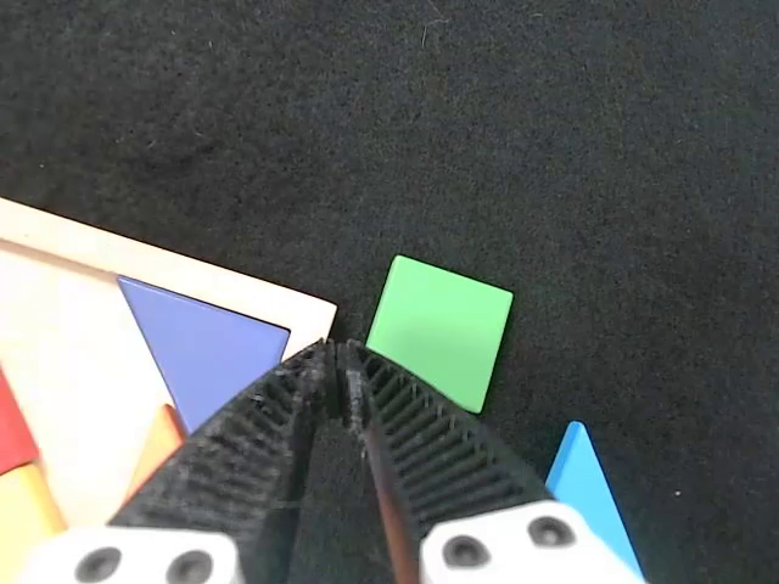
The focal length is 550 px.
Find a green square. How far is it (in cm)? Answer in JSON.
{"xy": [440, 323], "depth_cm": 15.4}
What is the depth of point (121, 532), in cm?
7.5
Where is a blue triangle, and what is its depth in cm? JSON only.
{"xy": [209, 349], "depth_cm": 14.8}
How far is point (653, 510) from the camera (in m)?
0.16
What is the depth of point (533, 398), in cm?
16.2
